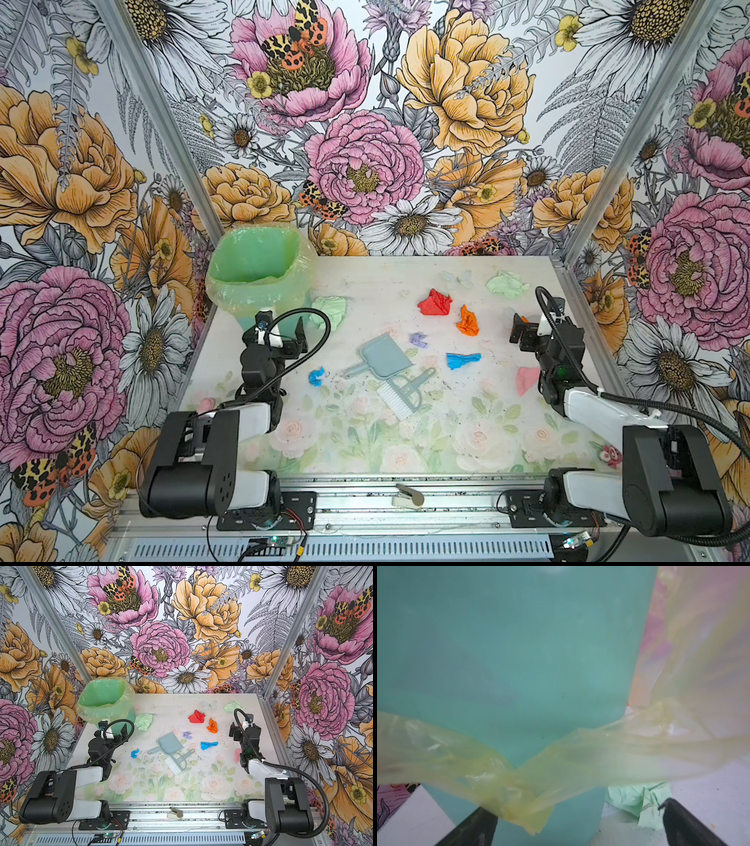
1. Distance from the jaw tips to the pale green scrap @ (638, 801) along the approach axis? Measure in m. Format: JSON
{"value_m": 0.103}
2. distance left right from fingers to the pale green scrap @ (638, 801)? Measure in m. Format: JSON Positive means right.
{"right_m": 0.085}
